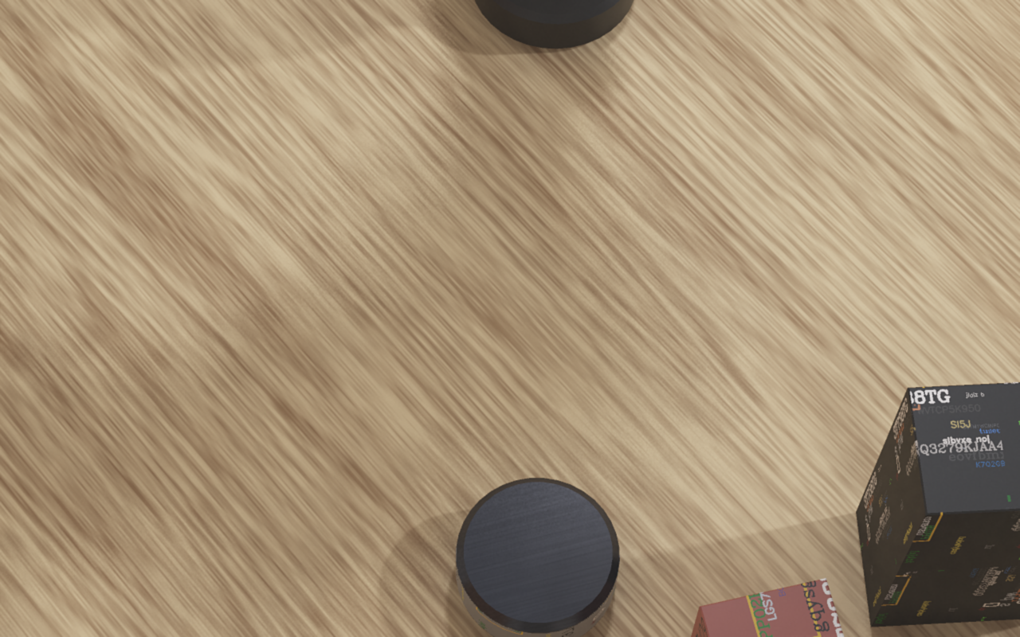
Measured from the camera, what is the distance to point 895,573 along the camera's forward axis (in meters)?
1.194

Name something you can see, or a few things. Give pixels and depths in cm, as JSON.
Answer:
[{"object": "can", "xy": [537, 560], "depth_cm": 124.4}]

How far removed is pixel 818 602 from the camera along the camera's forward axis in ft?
3.949

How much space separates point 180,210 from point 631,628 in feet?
1.149

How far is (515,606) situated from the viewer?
4.045 feet

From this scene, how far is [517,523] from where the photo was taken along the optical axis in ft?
4.108

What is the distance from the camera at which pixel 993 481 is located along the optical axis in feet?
3.684

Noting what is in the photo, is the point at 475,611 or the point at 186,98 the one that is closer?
the point at 475,611

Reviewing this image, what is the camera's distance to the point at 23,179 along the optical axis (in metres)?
1.373

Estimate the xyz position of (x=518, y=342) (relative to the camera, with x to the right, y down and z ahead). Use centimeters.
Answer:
(0.5, 1.3, 133.5)

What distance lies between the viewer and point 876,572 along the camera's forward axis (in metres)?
1.245

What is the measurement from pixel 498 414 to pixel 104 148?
279mm

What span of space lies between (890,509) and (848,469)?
108 millimetres

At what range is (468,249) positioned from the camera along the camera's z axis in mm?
1359

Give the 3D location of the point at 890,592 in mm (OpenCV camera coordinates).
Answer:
(192, 138, 1217)

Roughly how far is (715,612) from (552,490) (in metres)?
0.115

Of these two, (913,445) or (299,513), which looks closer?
(913,445)

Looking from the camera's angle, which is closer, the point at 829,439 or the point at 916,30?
the point at 829,439
